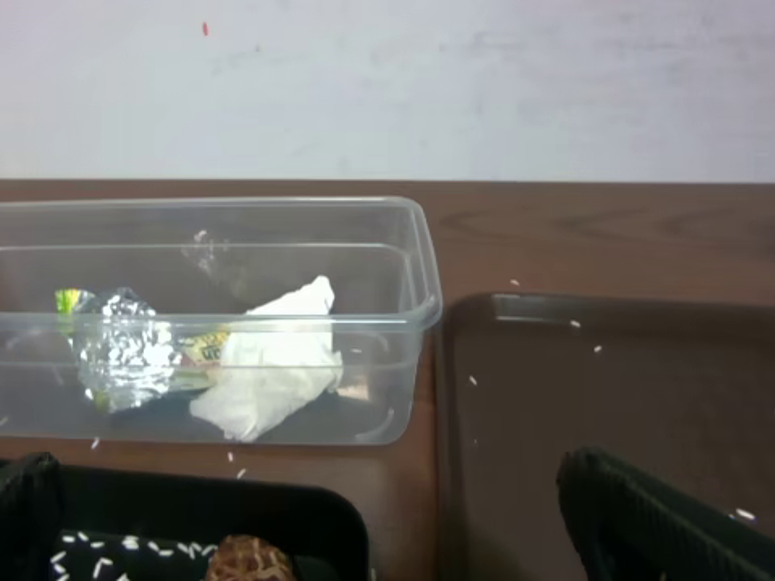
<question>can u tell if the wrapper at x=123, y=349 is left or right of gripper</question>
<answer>I'm going with left.</answer>
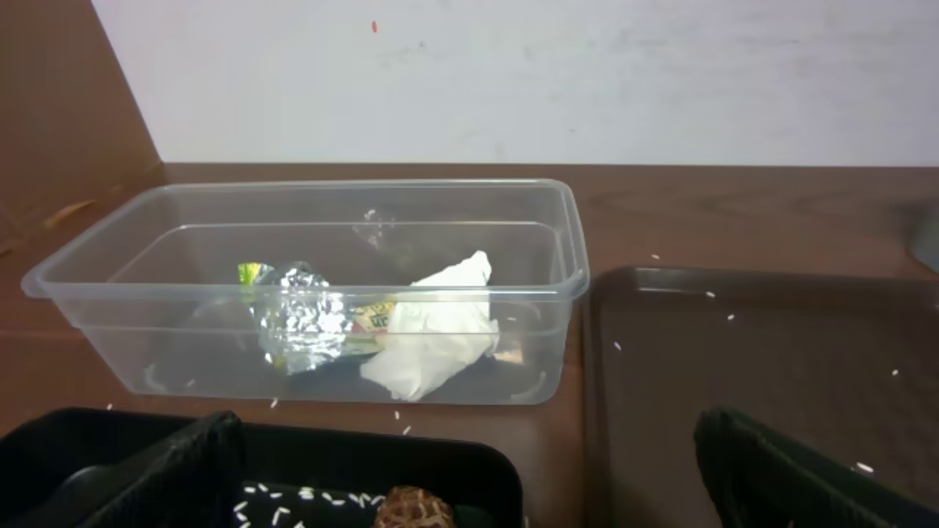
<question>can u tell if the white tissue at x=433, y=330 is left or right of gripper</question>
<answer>I'm going with left.</answer>
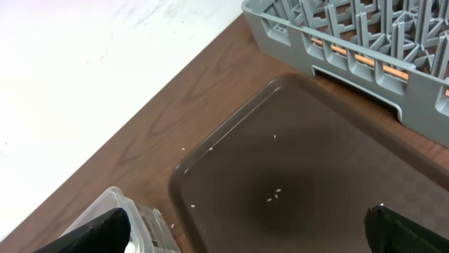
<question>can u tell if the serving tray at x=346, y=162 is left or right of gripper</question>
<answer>I'm going with right.</answer>
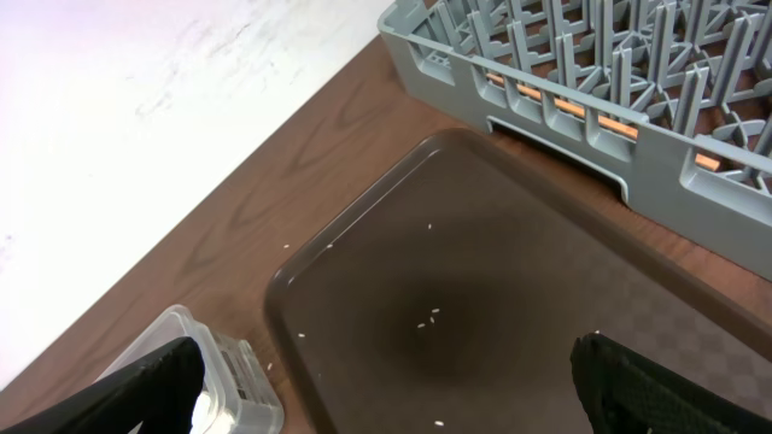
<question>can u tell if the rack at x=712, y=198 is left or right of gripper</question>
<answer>I'm going with right.</answer>
